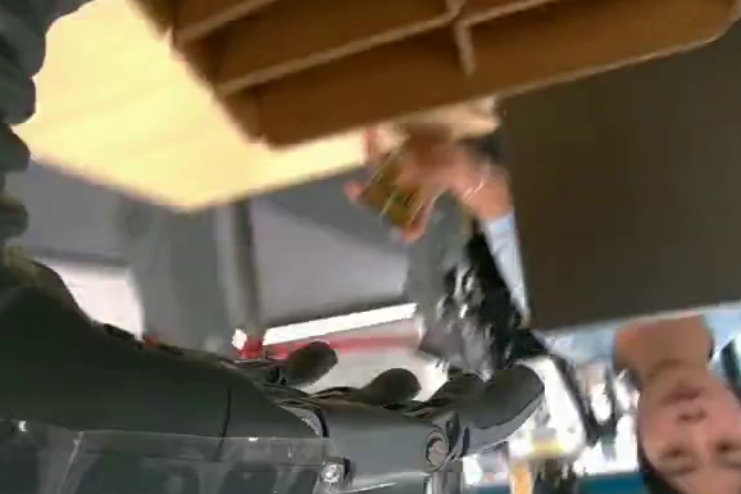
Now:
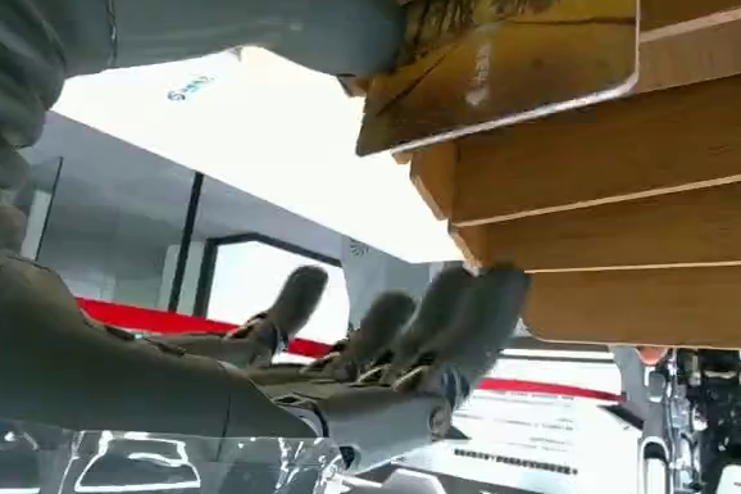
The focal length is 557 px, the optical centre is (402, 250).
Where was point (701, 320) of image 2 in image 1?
[391, 100]
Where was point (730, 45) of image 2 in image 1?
out of view
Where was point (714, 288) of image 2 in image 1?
[396, 74]
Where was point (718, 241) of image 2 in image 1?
[380, 19]
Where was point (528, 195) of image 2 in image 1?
out of view
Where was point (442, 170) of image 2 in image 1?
out of view
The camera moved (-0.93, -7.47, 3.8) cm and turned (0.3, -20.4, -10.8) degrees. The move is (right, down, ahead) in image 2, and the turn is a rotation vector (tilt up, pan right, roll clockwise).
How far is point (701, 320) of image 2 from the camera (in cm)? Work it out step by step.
In image 1: (391, 100)
Lens distortion: small
Without the rotation = (391, 100) rotated by (-0.3, 20.4, 10.8) degrees = (626, 113)
Parallax in y = 113 - 320 = -207 px
Pixels from centre = 113 - 250 = -137 px
Depth = (focal length × move down - pixels from centre × move ahead) / parallax = (557 × (-7.47) - (-137) × 3.8) / (-207) = (-4160.79 - (-520.6)) / (-207) = -3640.19 / (-207) = 17.6 cm
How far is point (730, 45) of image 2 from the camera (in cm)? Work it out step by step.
In image 1: out of view, so can't triangulate
Depth ≈ 12.9 cm
